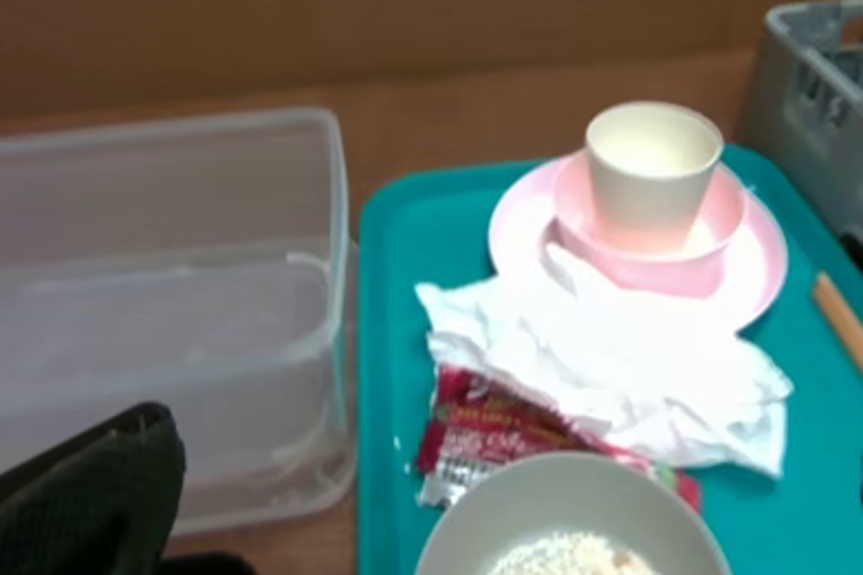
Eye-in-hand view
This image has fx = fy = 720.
which way to nudge the arm for the napkin near (659, 382), left or right
Options: right | left
right
The bowl near (564, 492) is the target. How far do I shift sideways and vertically to align?
Options: right by 1.7 centimeters and down by 18.6 centimeters | right by 1.7 centimeters and up by 18.6 centimeters
right by 1.7 centimeters and down by 18.6 centimeters
Determine how far the end effector tips are from the pink plate near (740, 298).
Options: 35.1 centimeters | 143.2 centimeters | 70.9 centimeters
35.1 centimeters
